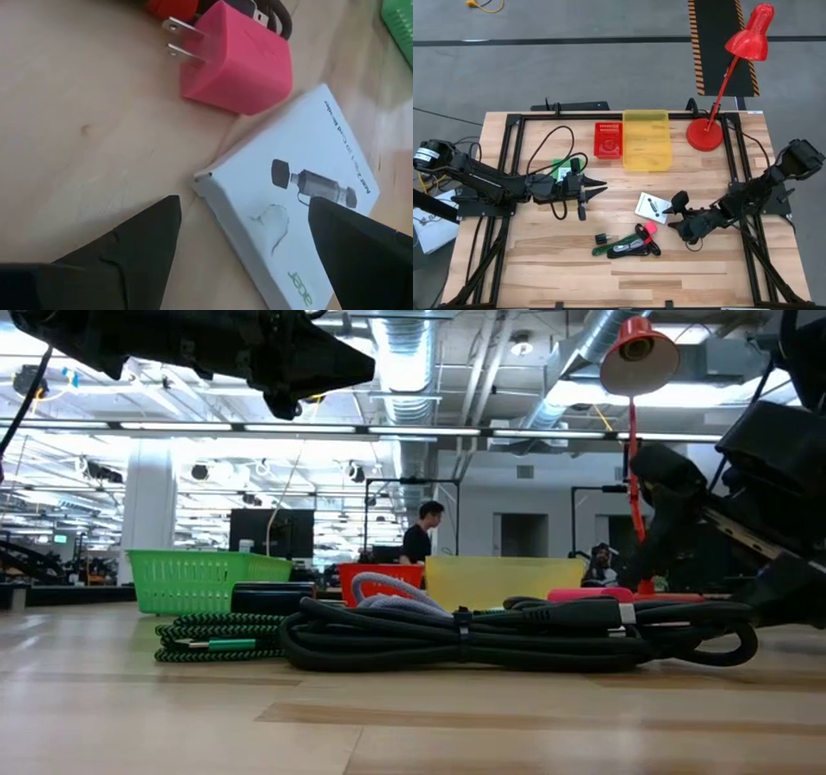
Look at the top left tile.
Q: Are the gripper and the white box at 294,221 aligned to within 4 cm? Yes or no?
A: Yes.
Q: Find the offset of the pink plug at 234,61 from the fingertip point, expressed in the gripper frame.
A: 0.5 cm to the left, 5.3 cm up and 0.7 cm forward.
